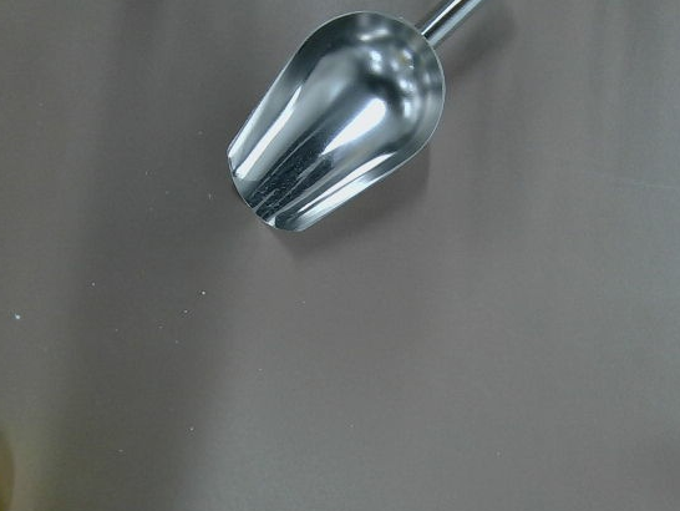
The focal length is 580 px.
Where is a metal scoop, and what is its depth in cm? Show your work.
Pixel: (333, 126)
Opposite edges: (309, 37), (434, 130)
Size in the image = sqrt((434 - 309)^2 + (130 - 37)^2) = 156 px
True size: about 9.3 cm
Depth = focal length * true size / size in the image = 580 * 9.3 / 156 = 34.6 cm
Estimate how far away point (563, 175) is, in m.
0.388
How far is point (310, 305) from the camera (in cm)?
37.5
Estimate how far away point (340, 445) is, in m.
0.370
